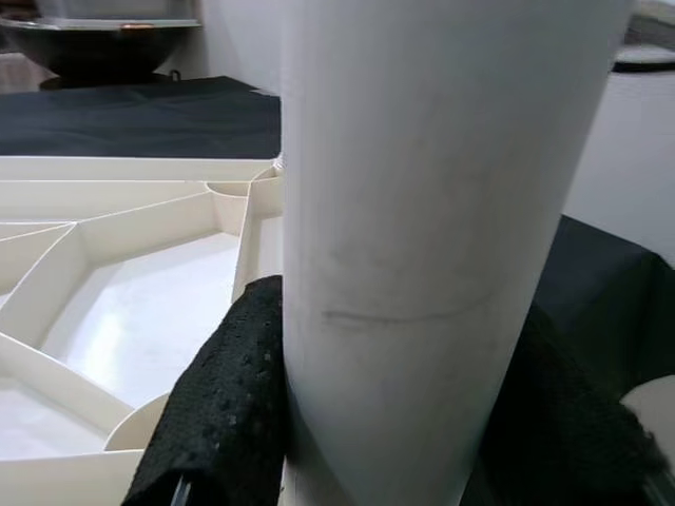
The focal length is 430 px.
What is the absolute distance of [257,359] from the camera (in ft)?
0.204

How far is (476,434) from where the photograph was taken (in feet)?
0.218

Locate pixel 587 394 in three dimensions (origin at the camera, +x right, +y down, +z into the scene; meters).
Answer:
(0.034, 0.020, 0.059)

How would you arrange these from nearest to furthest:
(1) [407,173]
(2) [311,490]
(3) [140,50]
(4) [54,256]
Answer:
(1) [407,173]
(2) [311,490]
(4) [54,256]
(3) [140,50]

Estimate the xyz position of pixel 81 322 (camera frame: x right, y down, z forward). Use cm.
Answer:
(-15.0, 4.0, 24.7)

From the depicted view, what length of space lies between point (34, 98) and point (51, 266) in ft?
2.304

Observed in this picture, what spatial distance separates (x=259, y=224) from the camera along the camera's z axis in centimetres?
35.6

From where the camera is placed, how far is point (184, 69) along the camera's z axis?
940mm

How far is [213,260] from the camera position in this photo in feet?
1.025

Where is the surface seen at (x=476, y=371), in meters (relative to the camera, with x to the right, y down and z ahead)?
(0.018, 0.016, 0.057)

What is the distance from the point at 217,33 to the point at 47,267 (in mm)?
738

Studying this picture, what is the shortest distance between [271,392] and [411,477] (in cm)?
2.5

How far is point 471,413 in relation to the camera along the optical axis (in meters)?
0.062

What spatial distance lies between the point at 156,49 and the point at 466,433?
41.31 inches

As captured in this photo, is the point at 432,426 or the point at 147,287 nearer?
the point at 432,426

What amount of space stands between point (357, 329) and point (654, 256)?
433mm

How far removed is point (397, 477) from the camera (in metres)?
0.064

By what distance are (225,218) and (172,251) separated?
0.167 ft

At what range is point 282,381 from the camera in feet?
0.214

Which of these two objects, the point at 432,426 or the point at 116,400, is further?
the point at 116,400

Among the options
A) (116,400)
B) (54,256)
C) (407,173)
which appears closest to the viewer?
(407,173)

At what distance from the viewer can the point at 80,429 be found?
186mm

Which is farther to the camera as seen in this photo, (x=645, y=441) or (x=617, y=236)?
(x=617, y=236)
